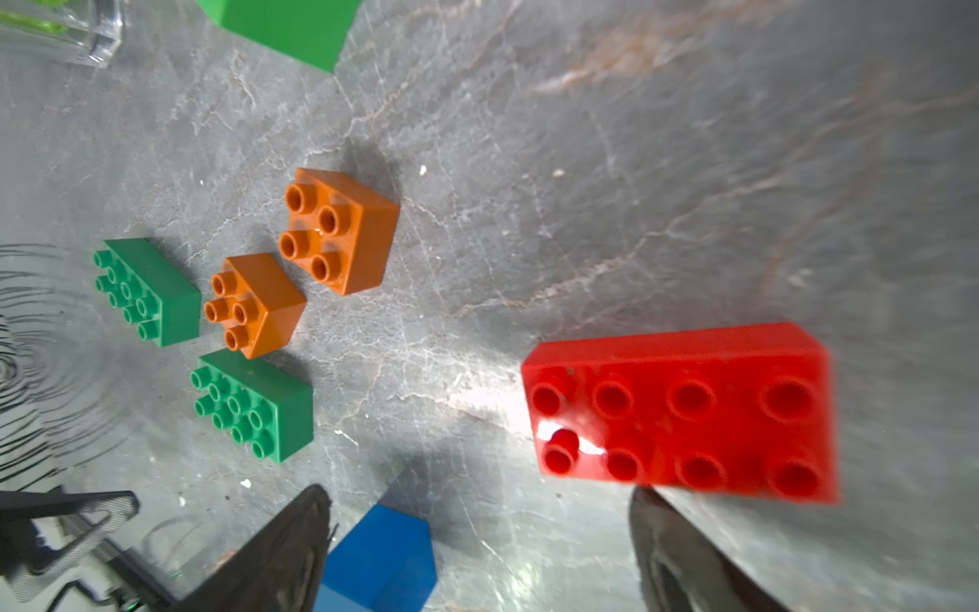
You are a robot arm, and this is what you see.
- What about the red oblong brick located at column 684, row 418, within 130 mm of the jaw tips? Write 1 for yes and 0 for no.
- 1
